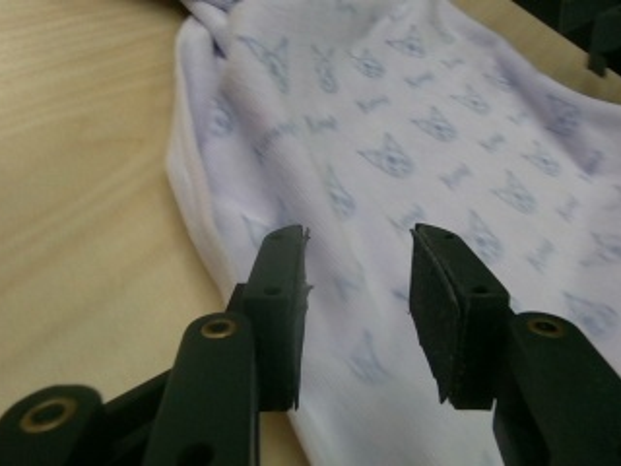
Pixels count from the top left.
[request] Estimate how far point x=592, y=286 lies from the cloth at x=449, y=146 in the physical scene. In inches, please. Round it. Number only.
[reply] 4
[request] What distance separates the cloth at x=449, y=146 from the camera? In inches, please. Round it. Number only.
[reply] 10
[request] How much farther than point x=466, y=315 is point x=590, y=253 from the camera? In inches, please. Round it. Number only.
[reply] 6
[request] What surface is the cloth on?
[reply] A light wood-grain tabletop
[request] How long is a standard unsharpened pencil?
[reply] A standard unsharpened pencil is about 19 cm long.
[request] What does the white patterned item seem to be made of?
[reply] It seems to be made of soft fabric.
[request] Range to point x=608, y=204? In inches, please. Round it. Number only.
[reply] 10
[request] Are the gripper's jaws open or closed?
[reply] The gripper's jaws are open, with a gap between them.
